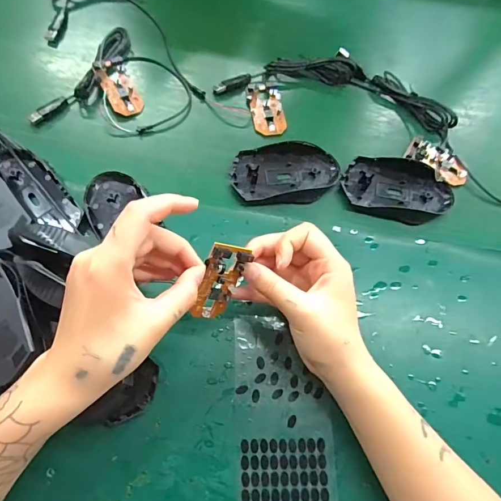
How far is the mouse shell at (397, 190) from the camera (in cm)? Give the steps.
Endpoints: (341, 176), (453, 204)
Actual size ≈ 12.3 cm
Size in pixels = sqrt((453 - 341)^2 + (204 - 176)^2) = 115 px
Focal length ≈ 380 px
Depth = focal length * actual size / size in pixels = 380 * 12.3 / 115 = 40.6 cm
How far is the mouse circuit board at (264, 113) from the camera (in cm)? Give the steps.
Endpoints: (260, 84), (271, 136)
Actual size ≈ 6.1 cm
Size in pixels = sqrt((271 - 260)^2 + (136 - 84)^2) = 53 px
Depth = focal length * actual size / size in pixels = 380 * 6.1 / 53 = 43.7 cm
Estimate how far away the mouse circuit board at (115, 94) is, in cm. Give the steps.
Endpoints: (104, 65), (134, 116)
Actual size ≈ 6.7 cm
Size in pixels = sqrt((134 - 104)^2 + (116 - 65)^2) = 59 px
Depth = focal length * actual size / size in pixels = 380 * 6.7 / 59 = 43.2 cm
